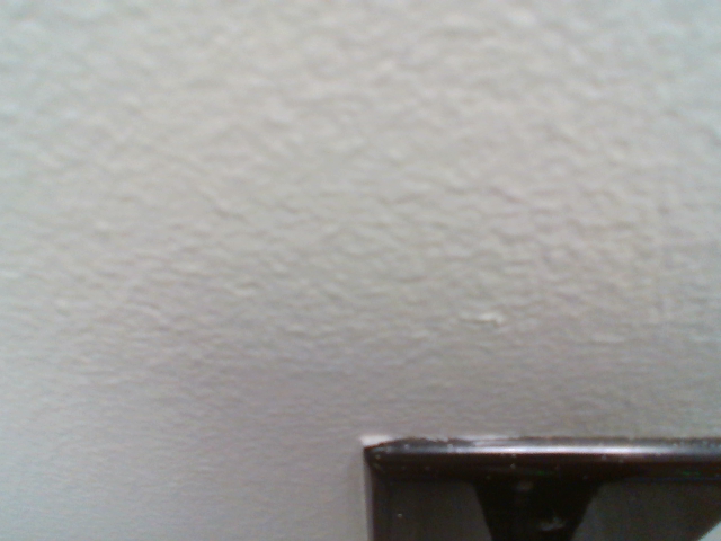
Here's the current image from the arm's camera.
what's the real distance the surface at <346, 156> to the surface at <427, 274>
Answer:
Close to 1.7 cm.
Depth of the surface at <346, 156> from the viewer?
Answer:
It's about 6.0 cm away.
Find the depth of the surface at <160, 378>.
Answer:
About 8.6 cm from the camera.
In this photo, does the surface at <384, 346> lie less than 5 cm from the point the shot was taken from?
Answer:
No
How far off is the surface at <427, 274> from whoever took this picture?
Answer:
Around 7.1 cm.
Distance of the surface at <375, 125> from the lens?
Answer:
It's roughly 5.8 cm from the lens.
